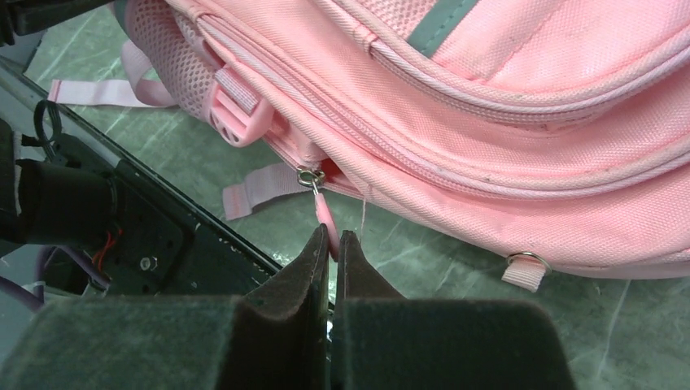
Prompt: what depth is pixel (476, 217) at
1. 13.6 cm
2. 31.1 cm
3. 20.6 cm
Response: 1

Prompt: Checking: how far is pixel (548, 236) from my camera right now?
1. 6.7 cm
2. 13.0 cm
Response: 2

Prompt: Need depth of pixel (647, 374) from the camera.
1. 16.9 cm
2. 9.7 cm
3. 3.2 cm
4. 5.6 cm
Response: 1

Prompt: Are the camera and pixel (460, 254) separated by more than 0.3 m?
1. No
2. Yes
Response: 1

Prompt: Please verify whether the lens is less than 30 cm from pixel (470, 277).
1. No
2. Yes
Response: 2

